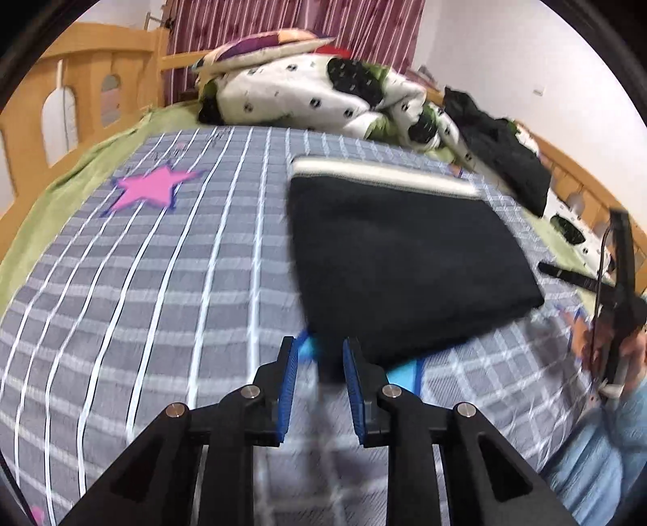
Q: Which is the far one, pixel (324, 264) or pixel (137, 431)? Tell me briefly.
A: Given pixel (324, 264) and pixel (137, 431), the farther one from the lens is pixel (324, 264).
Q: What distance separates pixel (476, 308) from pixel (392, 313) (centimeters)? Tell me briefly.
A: The real-world distance between pixel (476, 308) and pixel (392, 313) is approximately 9.0 centimeters.
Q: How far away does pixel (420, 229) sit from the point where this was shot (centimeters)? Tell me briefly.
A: The camera sees pixel (420, 229) at a depth of 25.6 centimeters.
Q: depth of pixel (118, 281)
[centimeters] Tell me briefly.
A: Relative to the camera, pixel (118, 281) sits at a depth of 17.7 centimeters.
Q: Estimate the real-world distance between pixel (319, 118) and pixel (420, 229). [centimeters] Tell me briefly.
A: Measured in 3D, the distance from pixel (319, 118) to pixel (420, 229) is 44.4 centimeters.
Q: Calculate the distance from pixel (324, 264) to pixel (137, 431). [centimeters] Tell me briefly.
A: Going straight from pixel (324, 264) to pixel (137, 431) covers 18.8 centimeters.
